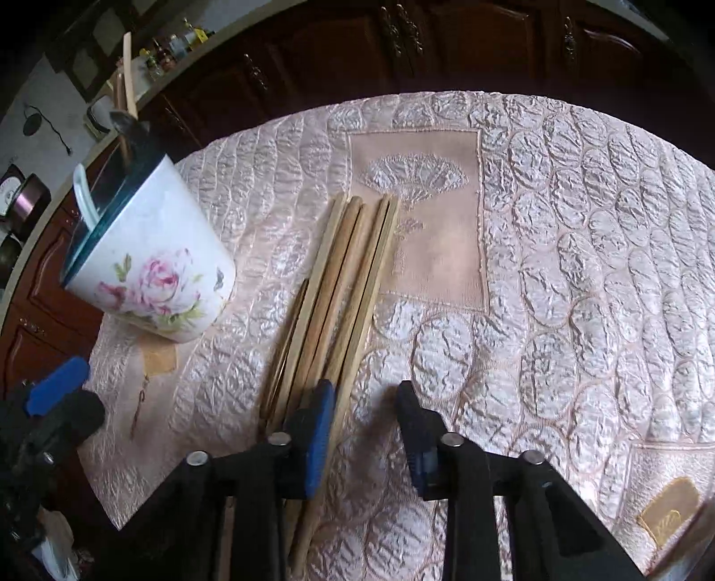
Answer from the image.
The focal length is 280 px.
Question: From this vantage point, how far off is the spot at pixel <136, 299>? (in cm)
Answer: That's 12.7 centimetres.

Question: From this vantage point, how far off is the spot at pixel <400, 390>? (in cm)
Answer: That's 11.6 centimetres.

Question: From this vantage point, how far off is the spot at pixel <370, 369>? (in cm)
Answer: That's 13.5 centimetres.

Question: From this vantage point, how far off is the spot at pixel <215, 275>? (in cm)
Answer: That's 17.7 centimetres.

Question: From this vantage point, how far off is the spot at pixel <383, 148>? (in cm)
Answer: That's 17.9 centimetres.

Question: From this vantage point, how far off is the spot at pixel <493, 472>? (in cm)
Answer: That's 6.5 centimetres.

